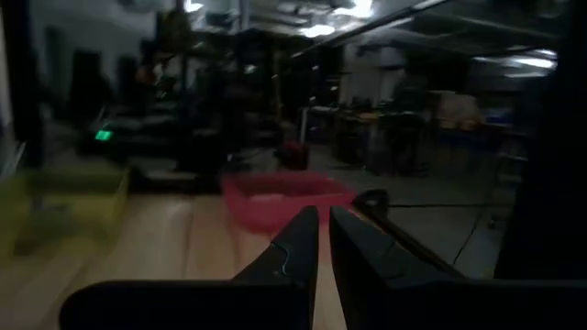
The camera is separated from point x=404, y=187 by 3919 mm.
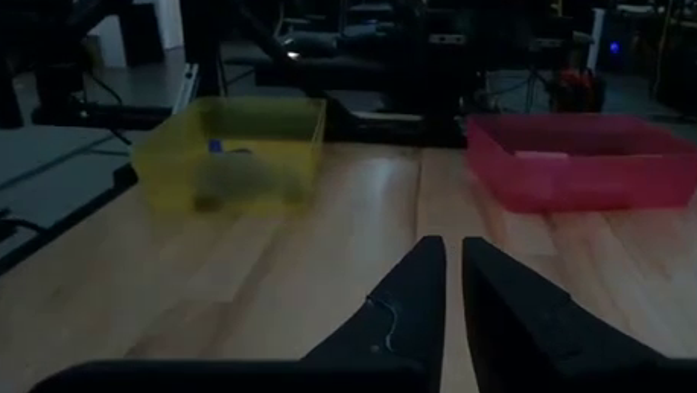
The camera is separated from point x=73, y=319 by 380 mm.
